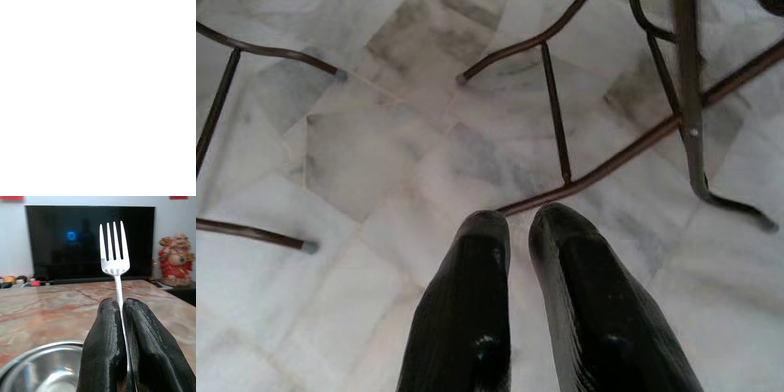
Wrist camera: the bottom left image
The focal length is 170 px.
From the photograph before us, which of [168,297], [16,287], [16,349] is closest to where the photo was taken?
[16,349]

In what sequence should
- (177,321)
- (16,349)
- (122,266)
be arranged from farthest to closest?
(177,321) → (16,349) → (122,266)

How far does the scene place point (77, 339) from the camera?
375mm

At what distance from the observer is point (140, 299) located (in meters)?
0.606

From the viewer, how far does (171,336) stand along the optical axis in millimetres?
66

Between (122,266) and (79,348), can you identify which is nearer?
(122,266)

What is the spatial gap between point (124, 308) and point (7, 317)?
20.41 inches

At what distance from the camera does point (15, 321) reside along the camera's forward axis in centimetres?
47.6

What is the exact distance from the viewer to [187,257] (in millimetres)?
1363

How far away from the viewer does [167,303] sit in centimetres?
56.5

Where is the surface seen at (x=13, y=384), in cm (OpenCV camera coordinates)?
(-10.6, 11.3, 21.2)

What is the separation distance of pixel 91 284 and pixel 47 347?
0.632 meters

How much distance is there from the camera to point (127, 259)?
0.425 feet

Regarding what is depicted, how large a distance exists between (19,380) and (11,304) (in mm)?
462

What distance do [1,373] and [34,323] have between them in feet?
0.812

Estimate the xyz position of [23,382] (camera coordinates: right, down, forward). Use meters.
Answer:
(-0.098, 0.117, 0.221)

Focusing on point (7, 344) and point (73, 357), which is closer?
point (73, 357)

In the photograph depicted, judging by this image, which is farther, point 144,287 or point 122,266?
point 144,287

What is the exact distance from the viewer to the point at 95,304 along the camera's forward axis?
22.66 inches

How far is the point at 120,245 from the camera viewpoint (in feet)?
0.477

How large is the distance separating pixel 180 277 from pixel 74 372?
1377mm

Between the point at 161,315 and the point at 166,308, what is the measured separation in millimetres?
61

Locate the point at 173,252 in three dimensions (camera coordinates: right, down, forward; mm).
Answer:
(640, -354, 1366)
